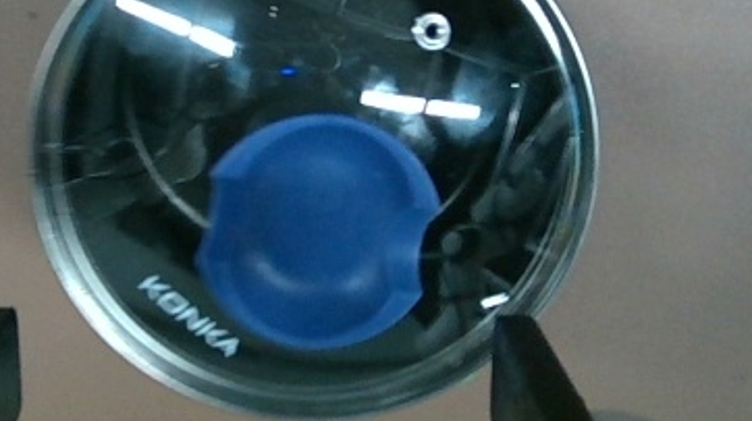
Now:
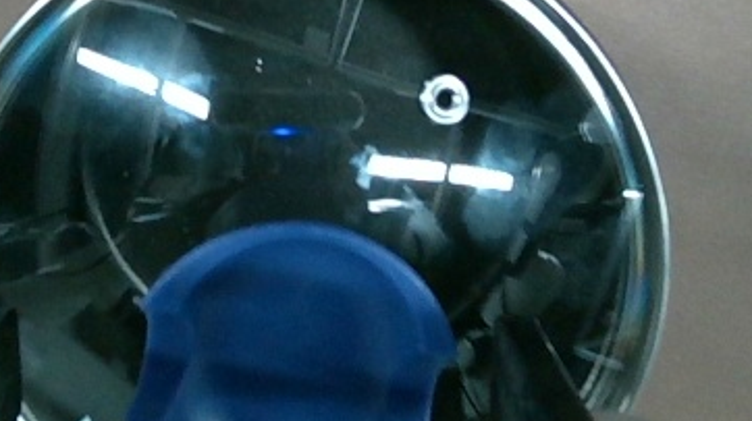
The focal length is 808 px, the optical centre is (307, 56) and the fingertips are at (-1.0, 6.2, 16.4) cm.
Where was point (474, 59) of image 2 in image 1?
[451, 4]
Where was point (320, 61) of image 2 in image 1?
[324, 8]
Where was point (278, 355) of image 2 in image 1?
[307, 213]
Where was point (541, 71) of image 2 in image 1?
[505, 13]
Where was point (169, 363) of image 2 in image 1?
[231, 219]
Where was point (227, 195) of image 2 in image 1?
[250, 113]
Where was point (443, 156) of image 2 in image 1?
[424, 87]
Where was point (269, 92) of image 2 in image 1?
[281, 33]
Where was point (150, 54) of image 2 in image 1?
[183, 2]
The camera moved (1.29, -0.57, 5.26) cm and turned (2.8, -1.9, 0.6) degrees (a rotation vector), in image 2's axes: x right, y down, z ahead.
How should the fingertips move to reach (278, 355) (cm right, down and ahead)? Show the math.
Match in image 1: (307, 213)
Lens distortion: small
With the camera's turn undone = (307, 213) rotated by (-2.8, 1.9, -0.6) degrees = (336, 254)
Disparity in y = 254 - 355 = -101 px
Pixels from centre = 254 - 56 = 198 px
Depth = (focal length * move down - pixels from centre * move ahead) / disparity = (808 * (-0.57) - 198 * 5.26) / (-101) = (-460.56 - 1041.48) / (-101) = -1502.04 / (-101) = 14.9 cm
Right of the camera = (x - centre x) * depth / focal length = (278 - 307) * 14.9 / 808 = -0.5 cm
Down from the camera = (y - centre y) * depth / focal length = (355 - 56) * 14.9 / 808 = 5.5 cm
From the fingertips = (right, down, depth) - fingertips = (-0.5, 5.5, 14.9) - (-1.0, 6.2, 16.4) = (0.5, -0.7, -1.5) cm
Would the fingertips close on that exact spot? yes
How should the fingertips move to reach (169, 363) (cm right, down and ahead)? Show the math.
Match in image 1: (231, 219)
Lens distortion: small
With the camera's turn undone = (231, 219) rotated by (-2.8, 1.9, -0.6) degrees = (259, 261)
Disparity in y = 261 - 363 = -102 px
Pixels from centre = 261 - 56 = 205 px
Depth = (focal length * move down - pixels from centre * move ahead) / disparity = (808 * (-0.57) - 205 * 5.26) / (-102) = (-460.56 - 1078.3) / (-102) = -1538.86 / (-102) = 15.1 cm
Right of the camera = (x - centre x) * depth / focal length = (169 - 307) * 15.1 / 808 = -2.6 cm
Down from the camera = (y - centre y) * depth / focal length = (363 - 56) * 15.1 / 808 = 5.7 cm
From the fingertips = (right, down, depth) - fingertips = (-2.6, 5.7, 15.1) - (-1.0, 6.2, 16.4) = (-1.6, -0.5, -1.3) cm
Would the fingertips close on that exact spot? yes
